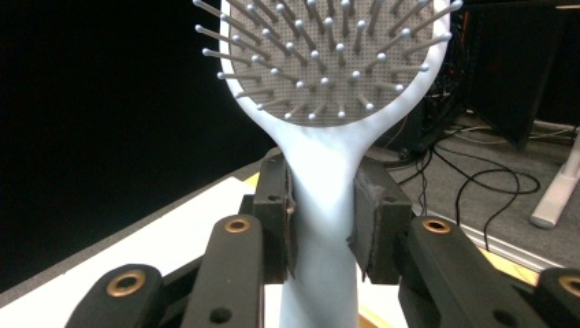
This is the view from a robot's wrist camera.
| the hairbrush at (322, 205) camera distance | 3.5in. |
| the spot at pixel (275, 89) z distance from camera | 3.1in. |
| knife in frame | No. |
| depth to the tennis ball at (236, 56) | Not in this picture. |
